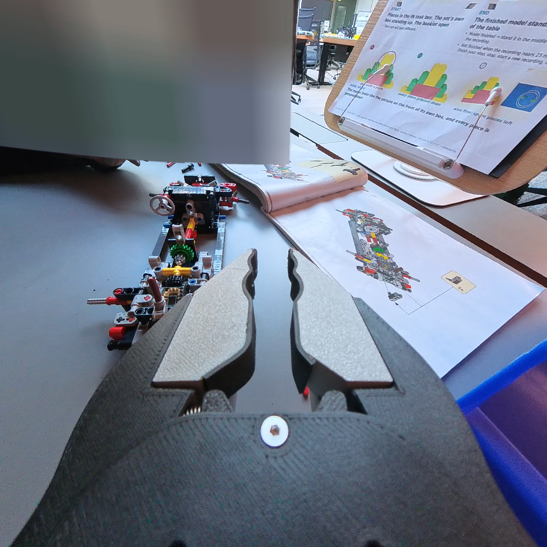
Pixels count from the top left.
Input: Compared with the point at (329, 108), is the point at (22, 472) closer to the camera? Answer yes or no.
Output: Yes.
Input: Less than 20 cm from the camera: is that where the point at (463, 59) is? Answer yes or no.
Output: No.
Input: Please report how much more distance separates the camera from the point at (115, 269) than from the point at (436, 339).
Output: 3 cm.
Input: Please compare the point at (524, 212) and the point at (64, 224) and say which is nearer to the camera.
Output: The point at (64, 224).
Input: What's the 3D distance the point at (524, 212) to the point at (329, 108)?
Output: 37 cm.
